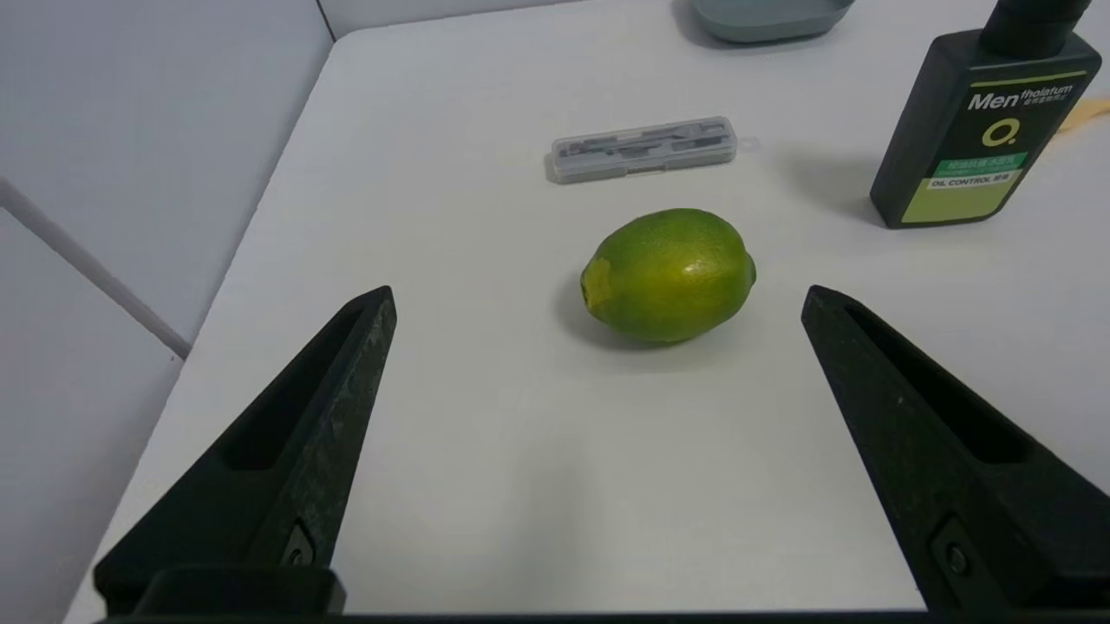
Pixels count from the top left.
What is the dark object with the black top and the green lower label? A Mentholatum Men oil-control bottle
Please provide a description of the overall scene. A green citrus fruit rests on a white surface between the two black jaws of a gripper. Behind it lie a small translucent case holding slender metal items and part of a grey container, while a dark bottle with a green label stands to the right. Pale panels are visible beyond the left edge of the surface.
Roughly how long would you say the case seen at (643, 148) is? Approximately 0.131 meters.
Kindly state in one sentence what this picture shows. The picture shows a gripper's view of a white tabletop bearing a green fruit, a small clear case, a dark bottle and a partly visible grey container.
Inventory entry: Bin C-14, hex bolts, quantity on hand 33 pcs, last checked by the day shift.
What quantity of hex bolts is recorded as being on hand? 33 pcs
